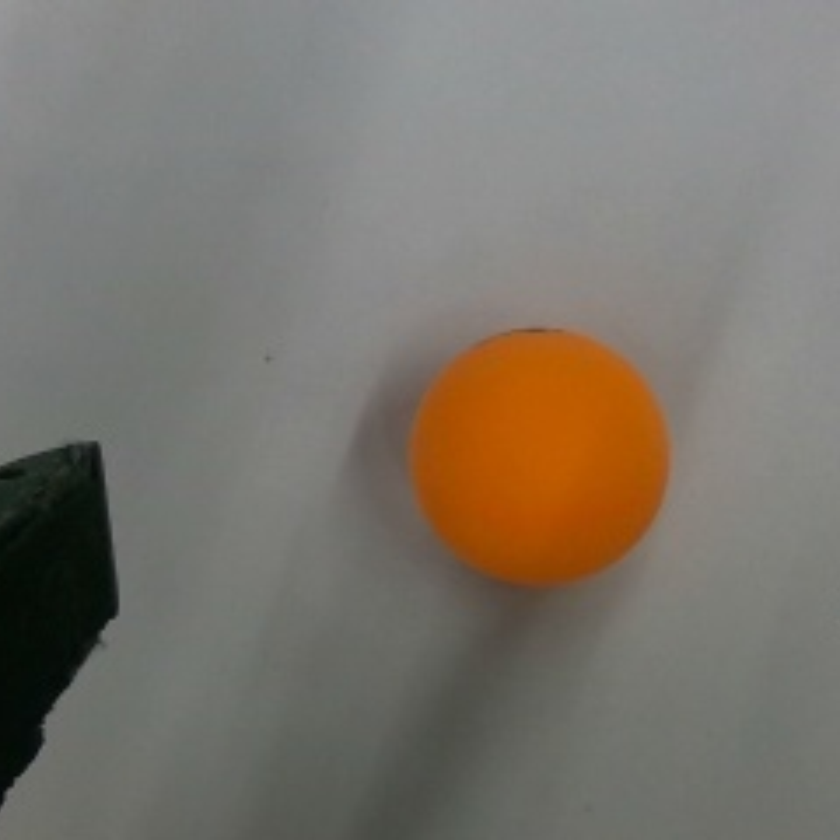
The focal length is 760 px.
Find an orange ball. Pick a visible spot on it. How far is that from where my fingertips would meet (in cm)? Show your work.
Where the fingertips would meet: pixel (478, 471), depth ≈ 11.4 cm
Orange ball: pixel (537, 456), depth ≈ 11.3 cm
Forward = object depth - fingertip depth = 11.3 - 11.4 = -0.1 cm
Right of the fingertips ≈ 0.9 cm
Down from the fingertips ≈ -0.2 cm
Straight-line distance = √(forward² + right² + down²) = √((-0.1)² + 0.9² + (-0.2)²) = 0.9 cm
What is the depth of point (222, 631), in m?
0.156
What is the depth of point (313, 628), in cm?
15.5
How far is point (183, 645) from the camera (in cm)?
15.7
